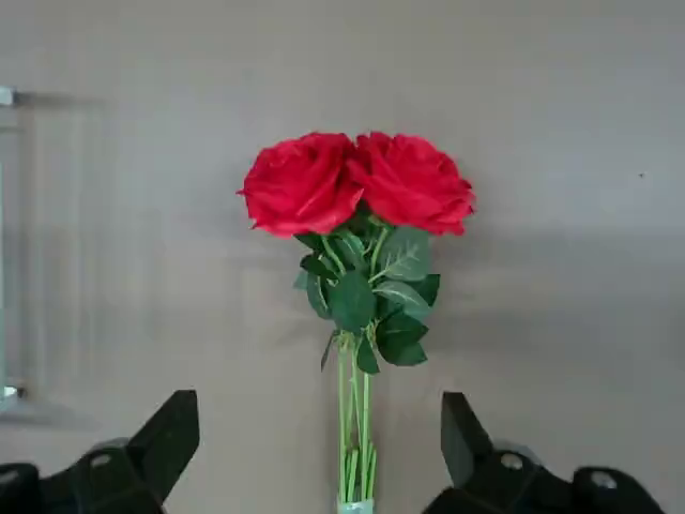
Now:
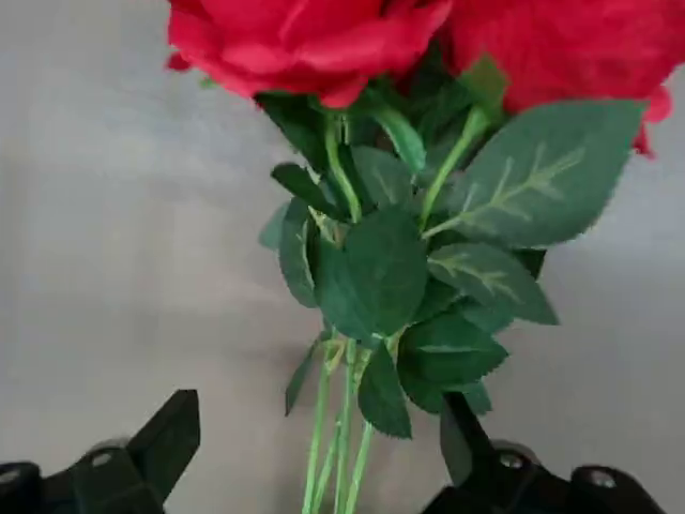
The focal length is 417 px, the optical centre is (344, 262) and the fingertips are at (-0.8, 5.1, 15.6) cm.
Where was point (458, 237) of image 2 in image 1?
[387, 278]
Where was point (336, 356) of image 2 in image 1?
[345, 343]
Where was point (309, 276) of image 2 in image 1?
[324, 303]
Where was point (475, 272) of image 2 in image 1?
[399, 293]
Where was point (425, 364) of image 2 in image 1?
[388, 339]
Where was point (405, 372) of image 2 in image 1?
[380, 345]
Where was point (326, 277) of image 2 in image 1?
[333, 303]
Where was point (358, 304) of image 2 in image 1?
[350, 315]
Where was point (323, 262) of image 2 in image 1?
[330, 296]
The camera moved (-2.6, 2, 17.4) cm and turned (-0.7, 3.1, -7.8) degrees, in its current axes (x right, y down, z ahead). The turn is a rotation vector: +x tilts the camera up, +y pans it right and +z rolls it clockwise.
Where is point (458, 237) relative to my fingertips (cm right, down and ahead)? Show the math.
Match in image 1: (387, 278)
Lens distortion: small
With the camera's turn undone = (387, 278) rotated by (0.7, -3.1, 7.8) degrees = (362, 277)
Parallax in x = 362 - 458 = -96 px
Pixels from centre = 362 - 344 = 18 px
Depth = (focal length * move right - pixels from centre * move ahead) / parallax = (417 * (-2.6) - 18 * 17.4) / (-96) = (-1084.2 - 313.2) / (-96) = -1397.4 / (-96) = 14.6 cm
Right of the camera = (x - centre x) * depth / focal length = (458 - 344) * 14.6 / 417 = 4.0 cm
Down from the camera = (y - centre y) * depth / focal length = (237 - 262) * 14.6 / 417 = -0.9 cm
From the fingertips = (right, down, depth) - fingertips = (4.0, -0.9, 14.6) - (-0.8, 5.1, 15.6) = (4.8, -6.0, -1.0) cm
Between the fingers? no
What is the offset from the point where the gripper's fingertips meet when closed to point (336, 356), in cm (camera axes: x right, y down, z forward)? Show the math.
Match in image 1: (345, 343)
Lens distortion: small
With the camera's turn undone = (345, 343) rotated by (0.7, -3.1, 7.8) degrees = (312, 336)
Parallax in x = 312 - 336 = -24 px
Pixels from centre = 312 - 344 = -32 px
Depth = (focal length * move right - pixels from centre * move ahead) / parallax = (417 * (-2.6) - (-32) * 17.4) / (-24) = (-1084.2 - (-556.8)) / (-24) = -527.4 / (-24) = 22.0 cm
Right of the camera = (x - centre x) * depth / focal length = (336 - 344) * 22.0 / 417 = -0.4 cm
Down from the camera = (y - centre y) * depth / focal length = (356 - 262) * 22.0 / 417 = 5.0 cm
From the fingertips = (right, down, depth) - fingertips = (-0.4, 5.0, 22.0) - (-0.8, 5.1, 15.6) = (0.4, -0.1, 6.4) cm
Between the fingers? no
